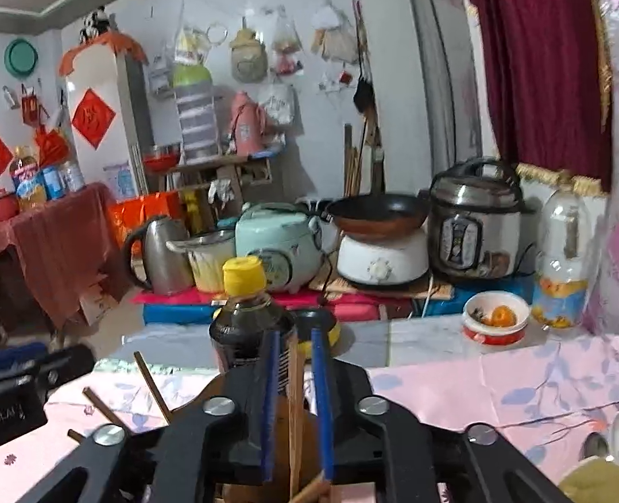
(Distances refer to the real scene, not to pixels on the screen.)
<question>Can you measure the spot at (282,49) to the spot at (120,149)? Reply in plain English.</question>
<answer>The actual distance between the spot at (282,49) and the spot at (120,149) is close to 1.26 m.</answer>
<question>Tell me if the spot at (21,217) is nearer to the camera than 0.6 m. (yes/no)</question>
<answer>no</answer>
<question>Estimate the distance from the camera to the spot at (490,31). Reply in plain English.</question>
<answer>The z-distance from the camera to the spot at (490,31) is 0.71 m.</answer>
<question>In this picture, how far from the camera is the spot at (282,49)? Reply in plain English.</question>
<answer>The spot at (282,49) appears at a camera distance of 2.04 m.</answer>
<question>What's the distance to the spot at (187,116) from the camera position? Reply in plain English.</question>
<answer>From the viewpoint of this photo, the spot at (187,116) is 1.92 m away.</answer>
